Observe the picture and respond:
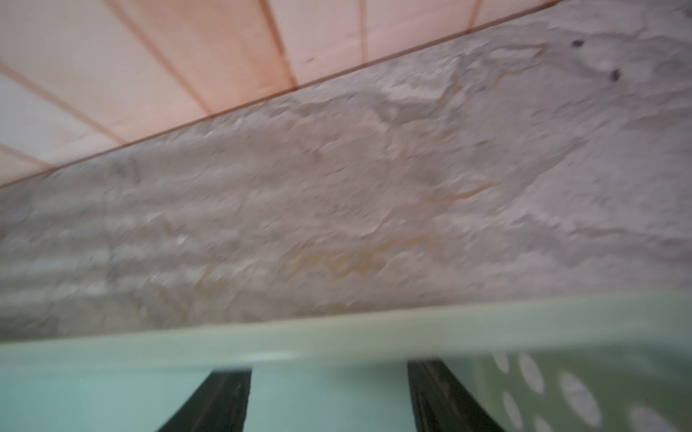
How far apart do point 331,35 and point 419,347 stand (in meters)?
0.148

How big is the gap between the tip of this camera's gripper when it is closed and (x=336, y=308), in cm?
2.2

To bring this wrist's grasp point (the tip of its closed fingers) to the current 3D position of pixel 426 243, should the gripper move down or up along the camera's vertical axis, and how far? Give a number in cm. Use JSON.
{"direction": "up", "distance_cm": 3.6}

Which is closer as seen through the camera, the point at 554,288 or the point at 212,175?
the point at 554,288

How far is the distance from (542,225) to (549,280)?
2.2 centimetres

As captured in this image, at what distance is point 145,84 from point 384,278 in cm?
16.7

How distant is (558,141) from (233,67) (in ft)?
0.561

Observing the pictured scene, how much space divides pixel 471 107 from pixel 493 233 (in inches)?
2.45

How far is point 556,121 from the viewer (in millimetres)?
115

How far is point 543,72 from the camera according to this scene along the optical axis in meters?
0.122

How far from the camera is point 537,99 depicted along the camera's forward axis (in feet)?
0.392

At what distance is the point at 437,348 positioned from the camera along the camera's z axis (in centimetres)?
9.1

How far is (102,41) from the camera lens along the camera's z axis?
4.68 inches

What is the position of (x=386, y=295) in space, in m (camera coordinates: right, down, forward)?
(0.026, 0.036, 0.112)

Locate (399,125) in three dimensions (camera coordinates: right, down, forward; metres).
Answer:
(0.037, -0.044, 0.130)

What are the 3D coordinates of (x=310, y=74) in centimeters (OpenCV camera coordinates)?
(-1.2, -7.8, 14.6)

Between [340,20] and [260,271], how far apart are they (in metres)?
0.130

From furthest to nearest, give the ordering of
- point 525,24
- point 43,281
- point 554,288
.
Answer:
point 43,281
point 525,24
point 554,288

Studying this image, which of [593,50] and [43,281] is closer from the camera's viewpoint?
[593,50]

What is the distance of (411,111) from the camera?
5.15 inches

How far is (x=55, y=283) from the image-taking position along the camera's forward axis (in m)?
0.149

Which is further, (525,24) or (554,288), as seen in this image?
(525,24)

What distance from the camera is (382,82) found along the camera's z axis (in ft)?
0.453

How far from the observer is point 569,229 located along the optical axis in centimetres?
10.4

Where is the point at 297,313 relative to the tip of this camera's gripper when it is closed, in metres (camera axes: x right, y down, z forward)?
(-0.015, -0.004, 0.023)

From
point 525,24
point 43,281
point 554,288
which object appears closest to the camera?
point 554,288

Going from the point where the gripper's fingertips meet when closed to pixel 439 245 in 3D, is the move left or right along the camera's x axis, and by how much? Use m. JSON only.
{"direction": "right", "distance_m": 0.052}
